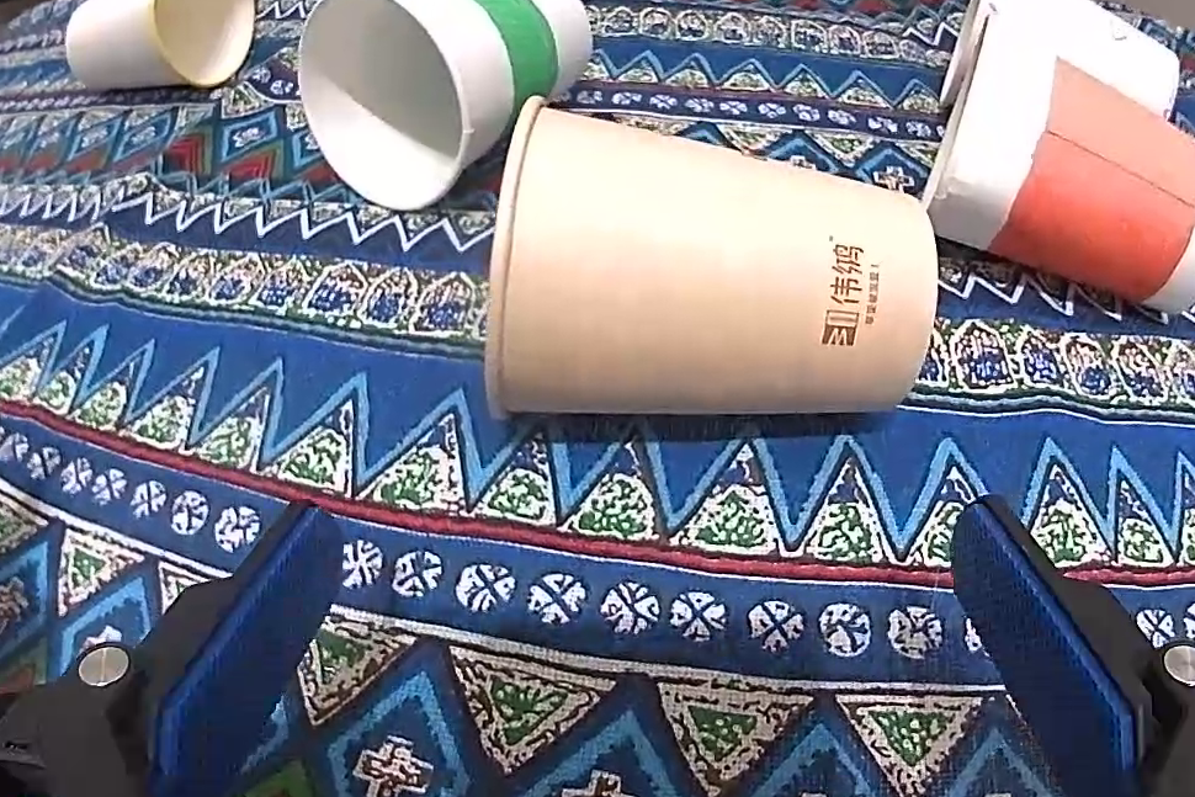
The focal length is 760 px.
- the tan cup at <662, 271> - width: 5 centimetres
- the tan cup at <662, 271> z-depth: 14 centimetres
